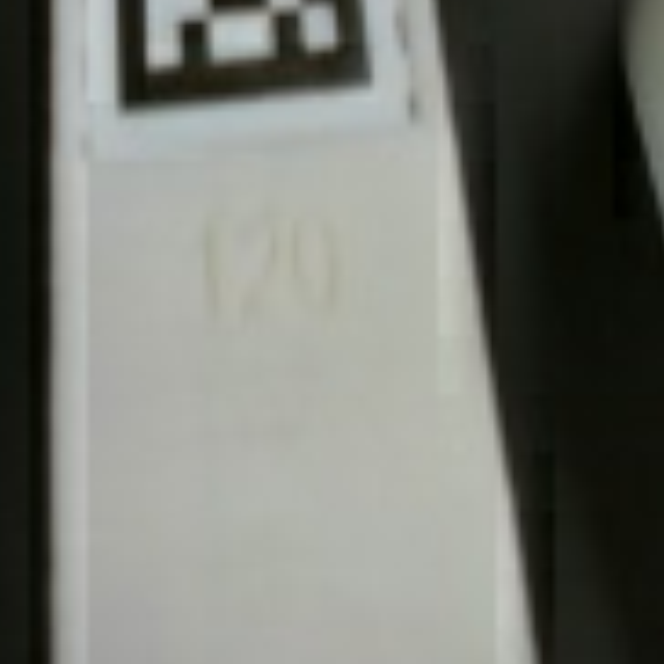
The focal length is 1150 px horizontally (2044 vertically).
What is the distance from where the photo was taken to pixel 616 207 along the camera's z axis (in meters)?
0.197

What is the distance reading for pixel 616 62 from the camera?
8.00 inches

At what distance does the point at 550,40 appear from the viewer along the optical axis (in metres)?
0.202

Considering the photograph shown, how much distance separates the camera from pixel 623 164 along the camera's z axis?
7.83 inches

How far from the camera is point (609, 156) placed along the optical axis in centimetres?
19.9

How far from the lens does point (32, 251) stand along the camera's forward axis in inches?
7.09

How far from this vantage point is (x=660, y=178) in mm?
197

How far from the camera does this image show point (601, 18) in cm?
20.5

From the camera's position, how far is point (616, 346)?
0.629ft

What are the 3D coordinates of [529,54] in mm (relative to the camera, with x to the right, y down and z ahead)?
(34, -27, 201)

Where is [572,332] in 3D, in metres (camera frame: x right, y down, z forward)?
(0.038, 0.000, 0.191)
